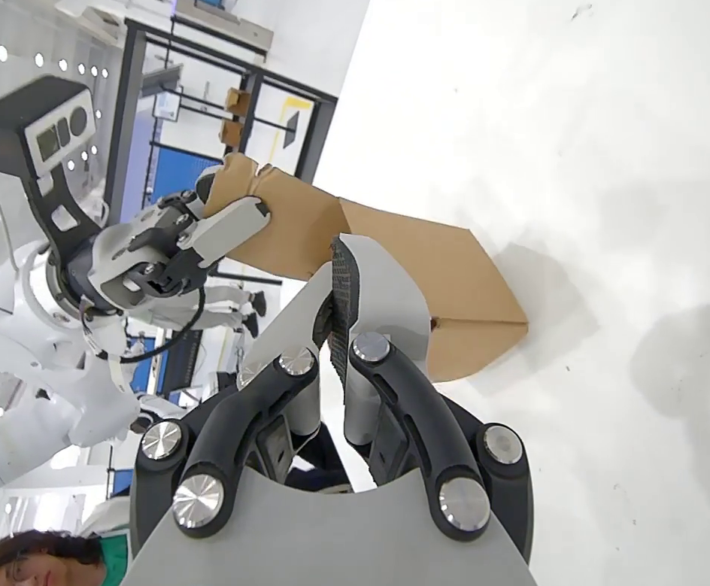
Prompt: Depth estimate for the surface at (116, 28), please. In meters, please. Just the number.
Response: 4.52

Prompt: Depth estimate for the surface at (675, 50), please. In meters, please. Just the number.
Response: 0.17

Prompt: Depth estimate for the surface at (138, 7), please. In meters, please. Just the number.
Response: 4.16

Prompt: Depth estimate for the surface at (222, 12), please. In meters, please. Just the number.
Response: 3.25

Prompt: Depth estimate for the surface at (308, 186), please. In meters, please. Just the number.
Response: 0.21

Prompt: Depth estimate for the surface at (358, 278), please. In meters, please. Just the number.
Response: 0.09

